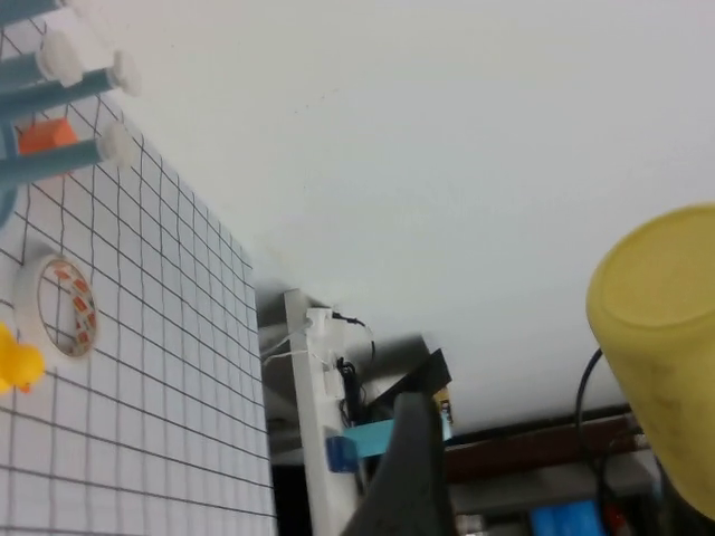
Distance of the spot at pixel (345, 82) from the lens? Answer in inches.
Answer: 34.6 inches
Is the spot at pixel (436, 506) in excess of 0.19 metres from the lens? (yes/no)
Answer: no
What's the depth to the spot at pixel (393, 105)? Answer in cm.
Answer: 93.8 centimetres
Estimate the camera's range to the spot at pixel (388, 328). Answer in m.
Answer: 1.753 metres
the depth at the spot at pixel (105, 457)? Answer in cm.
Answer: 63.5 centimetres
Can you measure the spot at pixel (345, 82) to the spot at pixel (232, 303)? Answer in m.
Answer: 0.411 metres
